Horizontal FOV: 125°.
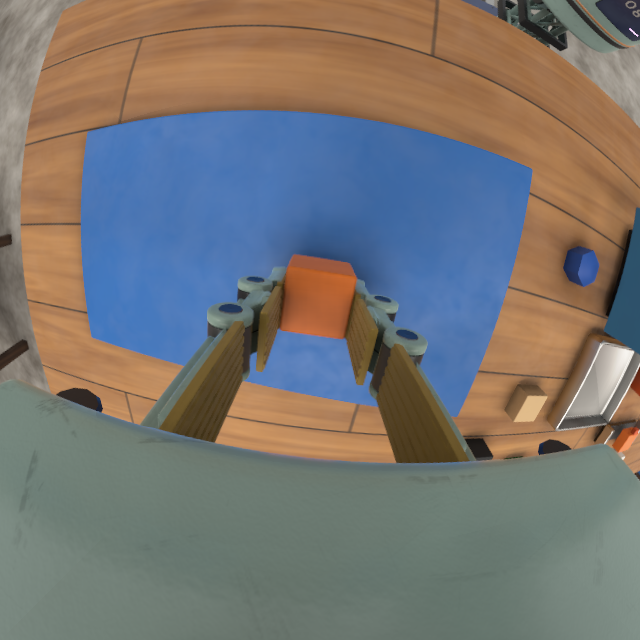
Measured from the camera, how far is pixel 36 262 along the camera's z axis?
280 mm

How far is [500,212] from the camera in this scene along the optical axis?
8.08 inches

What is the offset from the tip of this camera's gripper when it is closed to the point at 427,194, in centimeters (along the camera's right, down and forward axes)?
(8.9, -8.9, 1.0)

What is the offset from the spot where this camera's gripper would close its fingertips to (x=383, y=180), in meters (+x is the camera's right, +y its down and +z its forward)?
(0.053, -0.099, 0.011)

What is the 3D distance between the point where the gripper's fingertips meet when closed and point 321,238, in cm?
6.5

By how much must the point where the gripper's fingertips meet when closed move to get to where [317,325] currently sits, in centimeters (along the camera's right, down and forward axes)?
(0.1, 1.4, -1.4)

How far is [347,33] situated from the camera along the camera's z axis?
0.656 ft

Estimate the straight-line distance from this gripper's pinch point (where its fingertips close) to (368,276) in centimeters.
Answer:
6.5

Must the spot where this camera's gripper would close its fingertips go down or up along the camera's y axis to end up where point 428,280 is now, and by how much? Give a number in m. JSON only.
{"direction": "up", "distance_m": 0.022}

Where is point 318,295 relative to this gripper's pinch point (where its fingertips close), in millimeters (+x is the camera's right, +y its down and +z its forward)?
(2, -4, -22)

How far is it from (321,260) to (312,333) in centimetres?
5.3

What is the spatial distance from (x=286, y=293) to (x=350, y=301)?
0.040 metres

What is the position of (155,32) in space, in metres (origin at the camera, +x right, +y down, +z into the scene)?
(-0.190, -0.332, 0.182)

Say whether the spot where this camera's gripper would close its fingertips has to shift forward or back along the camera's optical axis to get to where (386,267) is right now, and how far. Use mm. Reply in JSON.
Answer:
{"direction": "forward", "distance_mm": 36}

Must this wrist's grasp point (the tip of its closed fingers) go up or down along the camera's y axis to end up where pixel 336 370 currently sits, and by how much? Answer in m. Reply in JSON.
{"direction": "down", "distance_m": 0.059}

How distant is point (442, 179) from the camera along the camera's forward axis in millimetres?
203

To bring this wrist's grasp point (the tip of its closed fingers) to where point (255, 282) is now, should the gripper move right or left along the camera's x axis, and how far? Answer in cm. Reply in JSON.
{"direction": "left", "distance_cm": 3.4}

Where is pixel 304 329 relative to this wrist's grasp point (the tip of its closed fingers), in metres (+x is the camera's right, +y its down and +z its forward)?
(-0.007, 0.017, -0.013)

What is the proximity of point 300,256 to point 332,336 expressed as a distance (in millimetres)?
62

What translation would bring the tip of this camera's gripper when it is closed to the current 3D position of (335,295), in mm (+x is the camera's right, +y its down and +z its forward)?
(12, -4, -21)
